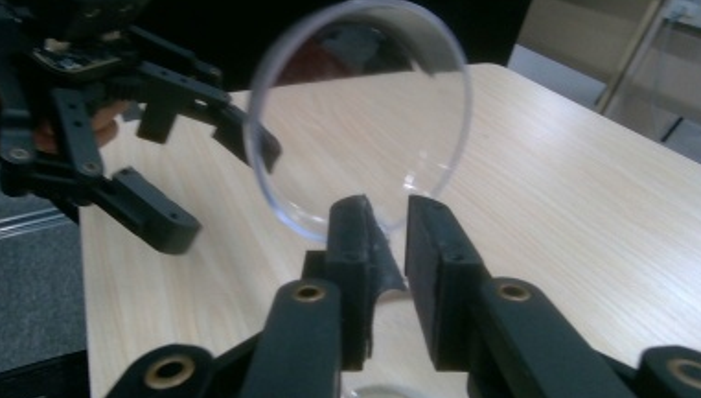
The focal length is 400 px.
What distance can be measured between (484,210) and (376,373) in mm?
181

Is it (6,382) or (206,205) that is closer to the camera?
(206,205)

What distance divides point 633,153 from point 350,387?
0.427 metres

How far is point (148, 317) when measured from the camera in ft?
0.766

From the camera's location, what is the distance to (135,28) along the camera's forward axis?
0.217 metres

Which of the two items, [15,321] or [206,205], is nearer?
[206,205]

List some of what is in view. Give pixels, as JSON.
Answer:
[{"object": "lid", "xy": [359, 118]}]

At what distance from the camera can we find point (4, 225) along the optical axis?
1136mm

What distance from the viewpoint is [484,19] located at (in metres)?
1.173

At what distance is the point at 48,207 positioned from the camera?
1213 millimetres

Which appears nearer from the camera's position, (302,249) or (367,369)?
(367,369)

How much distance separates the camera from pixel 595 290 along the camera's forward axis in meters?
0.283

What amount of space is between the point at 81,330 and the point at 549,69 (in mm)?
1793

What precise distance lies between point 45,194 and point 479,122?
429mm

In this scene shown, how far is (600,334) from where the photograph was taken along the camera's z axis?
25.4 centimetres

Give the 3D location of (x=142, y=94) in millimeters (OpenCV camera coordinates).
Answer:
(-111, -55, 212)

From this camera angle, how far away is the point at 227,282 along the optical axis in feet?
0.852

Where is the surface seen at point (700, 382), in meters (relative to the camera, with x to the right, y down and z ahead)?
(0.044, 0.023, 0.051)
